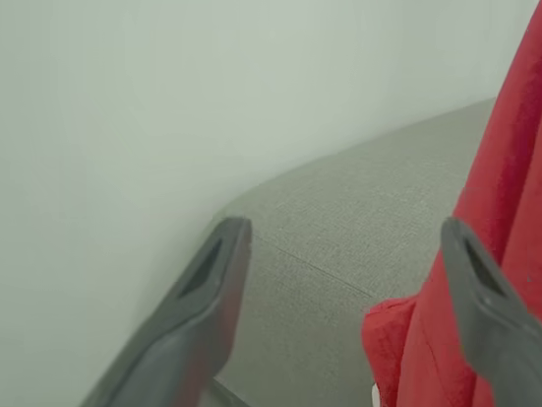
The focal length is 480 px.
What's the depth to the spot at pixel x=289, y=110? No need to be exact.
746 millimetres

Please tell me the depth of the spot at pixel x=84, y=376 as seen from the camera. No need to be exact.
663 millimetres

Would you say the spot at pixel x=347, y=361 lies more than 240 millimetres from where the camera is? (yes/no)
yes

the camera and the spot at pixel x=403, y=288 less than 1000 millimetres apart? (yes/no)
yes

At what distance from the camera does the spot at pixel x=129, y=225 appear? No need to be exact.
623 millimetres

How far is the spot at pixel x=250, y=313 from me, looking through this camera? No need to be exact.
555 millimetres

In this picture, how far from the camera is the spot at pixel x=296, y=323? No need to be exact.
514 millimetres

